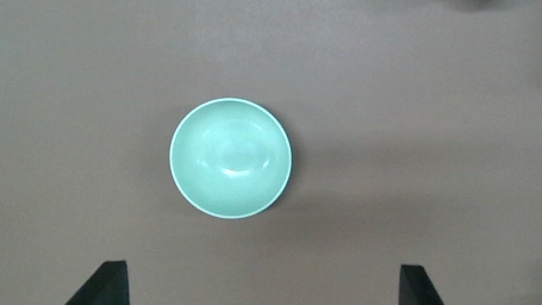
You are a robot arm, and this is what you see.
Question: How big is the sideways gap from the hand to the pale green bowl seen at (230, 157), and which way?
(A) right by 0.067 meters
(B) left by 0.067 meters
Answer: (B)

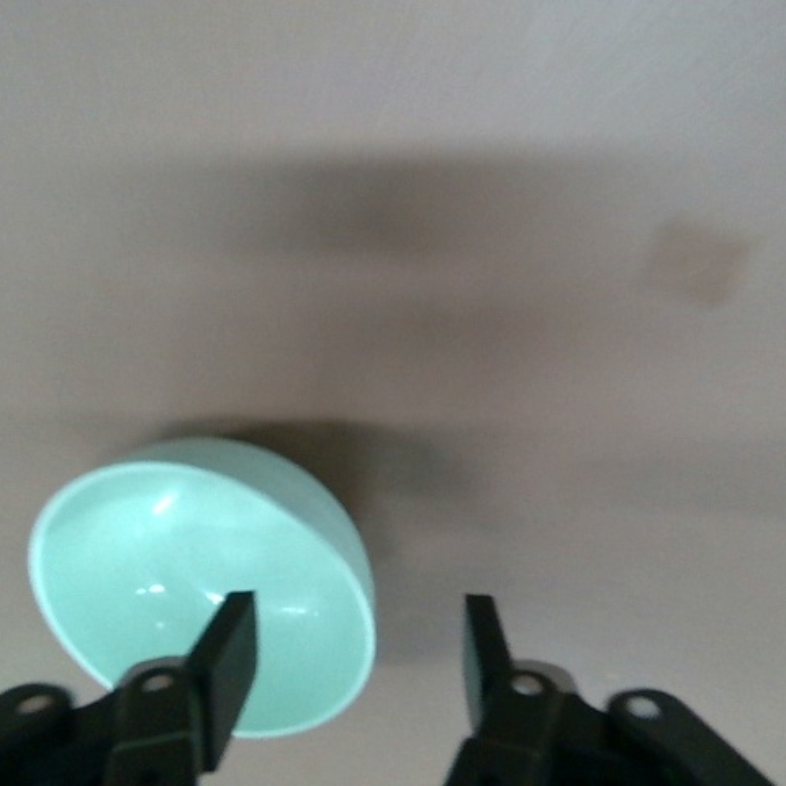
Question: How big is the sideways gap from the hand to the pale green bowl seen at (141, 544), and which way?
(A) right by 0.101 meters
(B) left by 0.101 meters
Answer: (B)

